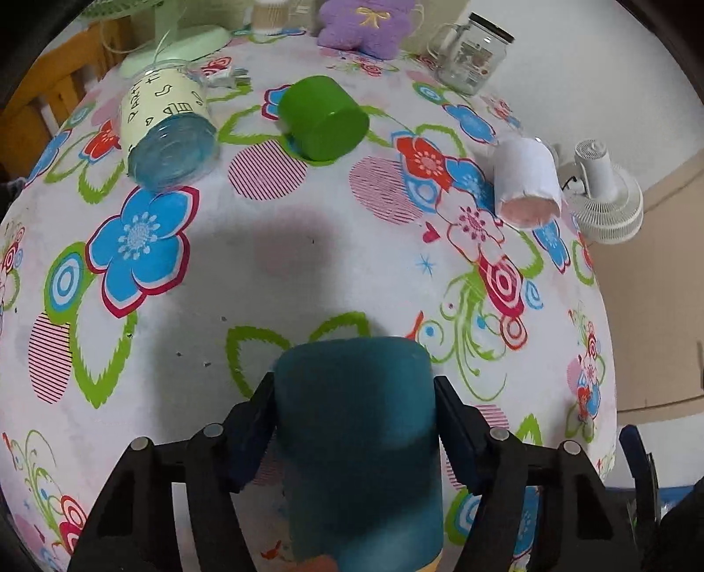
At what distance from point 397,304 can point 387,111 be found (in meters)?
0.201

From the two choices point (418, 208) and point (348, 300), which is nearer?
point (348, 300)

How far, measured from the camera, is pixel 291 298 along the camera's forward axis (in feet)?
0.461

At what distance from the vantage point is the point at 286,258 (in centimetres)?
14.5

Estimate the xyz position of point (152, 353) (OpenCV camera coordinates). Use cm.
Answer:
(-10.5, 2.4, 11.1)

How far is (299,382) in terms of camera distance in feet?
0.296

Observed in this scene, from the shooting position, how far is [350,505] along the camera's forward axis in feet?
0.239

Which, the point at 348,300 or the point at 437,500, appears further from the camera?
the point at 348,300

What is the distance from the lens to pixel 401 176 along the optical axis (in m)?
0.189

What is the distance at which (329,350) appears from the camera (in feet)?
0.306

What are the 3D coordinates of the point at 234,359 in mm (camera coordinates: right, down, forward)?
(-60, 26, 123)

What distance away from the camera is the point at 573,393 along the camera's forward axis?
0.609 ft

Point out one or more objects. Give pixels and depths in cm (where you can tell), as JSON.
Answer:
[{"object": "dark teal cup", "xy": [359, 440], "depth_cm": 8.0}, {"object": "yellow label", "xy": [154, 100]}, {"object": "flowered tablecloth", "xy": [308, 264], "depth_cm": 14.8}]

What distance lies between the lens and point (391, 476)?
77 mm

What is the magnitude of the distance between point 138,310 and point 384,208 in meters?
0.166

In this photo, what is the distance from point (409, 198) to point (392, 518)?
0.626 feet

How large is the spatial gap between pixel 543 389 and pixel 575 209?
526 millimetres

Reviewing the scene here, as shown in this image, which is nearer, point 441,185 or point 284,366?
point 284,366
